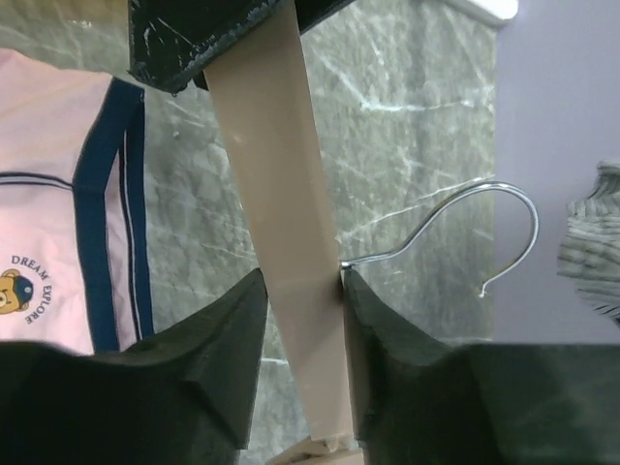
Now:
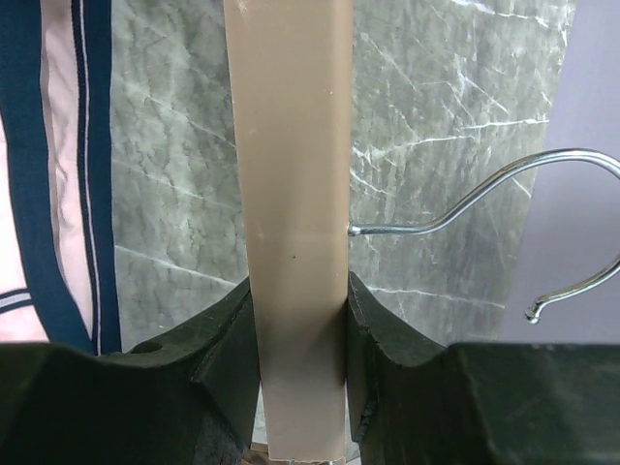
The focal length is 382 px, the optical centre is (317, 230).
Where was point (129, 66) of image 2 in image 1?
[157, 216]
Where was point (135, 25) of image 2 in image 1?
[159, 189]
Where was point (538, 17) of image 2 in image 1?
[463, 101]
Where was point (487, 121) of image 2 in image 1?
[437, 189]
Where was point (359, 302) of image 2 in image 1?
on the gripper
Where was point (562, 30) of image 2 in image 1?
[487, 105]
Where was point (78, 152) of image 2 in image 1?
[129, 282]
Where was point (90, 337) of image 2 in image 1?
hidden
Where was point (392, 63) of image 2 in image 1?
[347, 166]
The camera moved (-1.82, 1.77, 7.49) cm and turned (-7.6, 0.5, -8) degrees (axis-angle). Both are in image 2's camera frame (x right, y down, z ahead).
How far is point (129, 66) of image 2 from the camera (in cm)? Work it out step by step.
Match in image 1: (157, 216)
Lens distortion: small
With the camera's turn undone = (157, 216) rotated by (7.6, -0.5, 8) degrees = (157, 142)
Parallax in y = 142 - 66 = 76 px
Pixels from centre = 142 - 230 = -88 px
Depth = (focal length * move down - pixels from centre * move ahead) / parallax = (382 * 1.77 - (-88) * 7.49) / 76 = (676.14 - (-659.12)) / 76 = 1335.26 / 76 = 17.6 cm
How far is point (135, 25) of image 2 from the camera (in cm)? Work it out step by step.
Match in image 1: (159, 189)
Lens distortion: small
With the camera's turn undone = (159, 189) rotated by (7.6, -0.5, 8) degrees = (162, 114)
Parallax in y = 114 - 25 = 89 px
Pixels from centre = 114 - 230 = -116 px
Depth = (focal length * move down - pixels from centre * move ahead) / parallax = (382 * 1.77 - (-116) * 7.49) / 89 = (676.14 - (-868.84)) / 89 = 1544.98 / 89 = 17.4 cm
